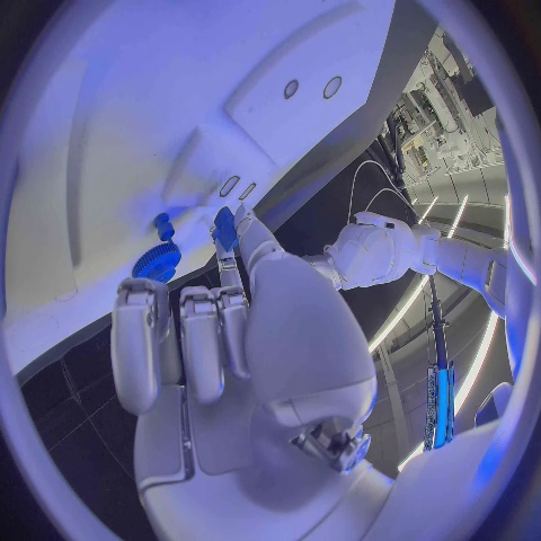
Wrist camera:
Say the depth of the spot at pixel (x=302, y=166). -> 9.1 inches
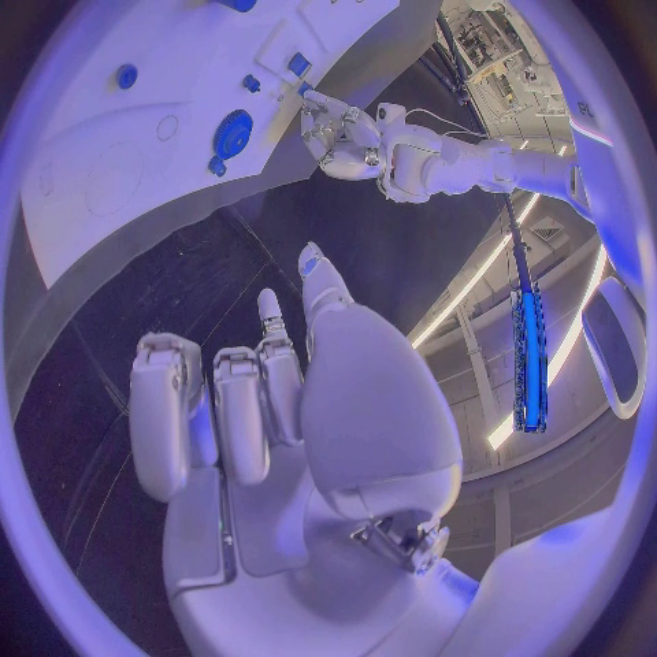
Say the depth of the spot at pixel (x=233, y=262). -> 34.0 inches
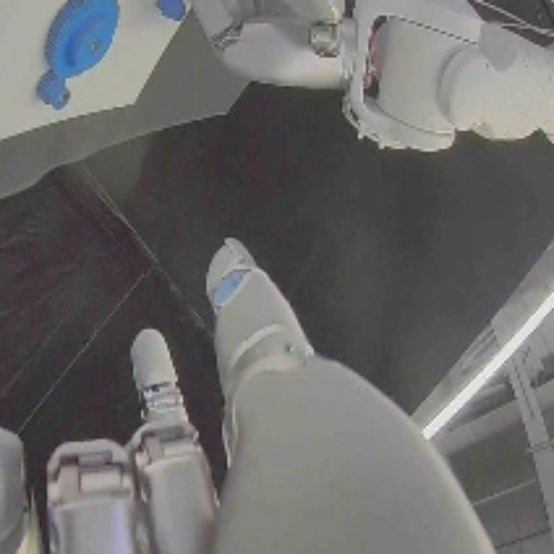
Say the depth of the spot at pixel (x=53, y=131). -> 11.8 inches
